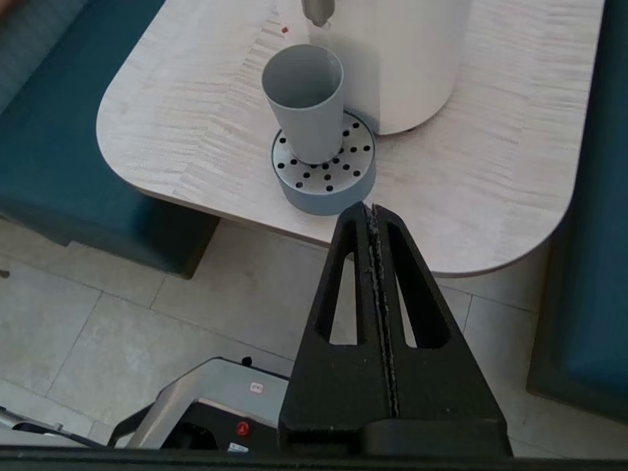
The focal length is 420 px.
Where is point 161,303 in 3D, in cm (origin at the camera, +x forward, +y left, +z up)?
(133.3, 47.5, -21.4)

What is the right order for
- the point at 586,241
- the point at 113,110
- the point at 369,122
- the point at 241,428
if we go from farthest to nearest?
the point at 241,428 > the point at 586,241 > the point at 113,110 > the point at 369,122

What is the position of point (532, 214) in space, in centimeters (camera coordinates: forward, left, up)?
(45.5, -24.0, 2.3)

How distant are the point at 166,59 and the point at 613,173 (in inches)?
31.17

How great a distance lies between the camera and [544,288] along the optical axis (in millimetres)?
980

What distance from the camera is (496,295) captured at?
3.630ft

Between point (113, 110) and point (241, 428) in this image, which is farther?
point (241, 428)

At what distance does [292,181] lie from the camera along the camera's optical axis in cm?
47.0

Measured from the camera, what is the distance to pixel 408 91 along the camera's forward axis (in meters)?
0.462

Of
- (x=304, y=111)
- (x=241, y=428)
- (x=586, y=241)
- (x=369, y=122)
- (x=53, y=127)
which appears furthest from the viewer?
(x=53, y=127)

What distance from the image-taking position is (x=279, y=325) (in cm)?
122.2

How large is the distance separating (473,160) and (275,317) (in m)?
0.863

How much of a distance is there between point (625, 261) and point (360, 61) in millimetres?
579

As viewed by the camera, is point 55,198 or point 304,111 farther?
point 55,198

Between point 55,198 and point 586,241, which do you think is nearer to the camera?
point 586,241

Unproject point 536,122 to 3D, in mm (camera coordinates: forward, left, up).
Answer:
(498, -267, 136)

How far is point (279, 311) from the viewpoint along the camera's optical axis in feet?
4.060

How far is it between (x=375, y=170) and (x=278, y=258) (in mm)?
845

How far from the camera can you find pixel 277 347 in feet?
3.929

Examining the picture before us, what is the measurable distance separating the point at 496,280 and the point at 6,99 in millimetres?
1322

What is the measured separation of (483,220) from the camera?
1.518 ft

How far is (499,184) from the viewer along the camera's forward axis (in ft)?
1.560

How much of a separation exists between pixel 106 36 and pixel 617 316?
128.6cm
